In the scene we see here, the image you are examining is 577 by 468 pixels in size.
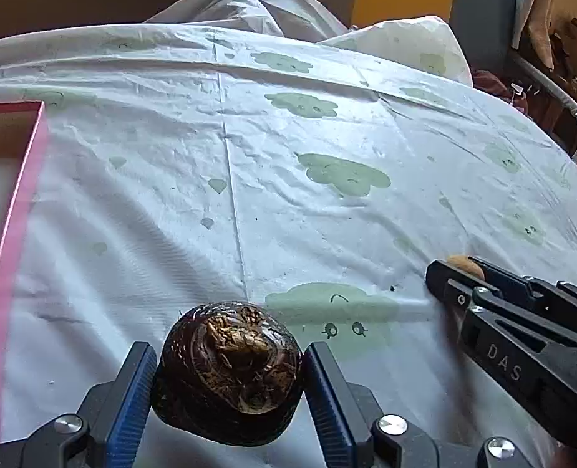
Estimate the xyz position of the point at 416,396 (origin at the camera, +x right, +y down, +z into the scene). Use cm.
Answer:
(6.2, 7.3, 16.0)

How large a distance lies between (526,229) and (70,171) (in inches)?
14.19

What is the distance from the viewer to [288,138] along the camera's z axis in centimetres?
28.5

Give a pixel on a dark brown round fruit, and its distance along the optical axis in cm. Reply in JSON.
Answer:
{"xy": [231, 375], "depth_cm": 9.8}

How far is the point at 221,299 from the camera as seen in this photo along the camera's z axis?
17.1 centimetres

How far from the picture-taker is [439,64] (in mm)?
634

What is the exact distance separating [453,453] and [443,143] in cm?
34.1

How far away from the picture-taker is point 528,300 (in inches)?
7.21

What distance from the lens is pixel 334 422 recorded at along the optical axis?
0.080m

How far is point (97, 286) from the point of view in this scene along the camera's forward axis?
15.7 cm

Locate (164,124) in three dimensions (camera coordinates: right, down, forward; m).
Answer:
(-0.088, -0.080, 0.259)

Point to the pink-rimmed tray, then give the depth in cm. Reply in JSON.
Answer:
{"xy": [12, 212], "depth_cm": 13.5}

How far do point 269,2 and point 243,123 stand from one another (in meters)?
0.559

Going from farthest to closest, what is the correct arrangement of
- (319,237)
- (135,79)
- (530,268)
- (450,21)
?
(450,21)
(135,79)
(530,268)
(319,237)

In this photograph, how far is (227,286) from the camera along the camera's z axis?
177mm

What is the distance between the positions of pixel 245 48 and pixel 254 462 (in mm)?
396

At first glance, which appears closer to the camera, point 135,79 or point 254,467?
point 254,467

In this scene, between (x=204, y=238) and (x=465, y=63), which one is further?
(x=465, y=63)

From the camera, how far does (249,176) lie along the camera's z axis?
0.242 metres
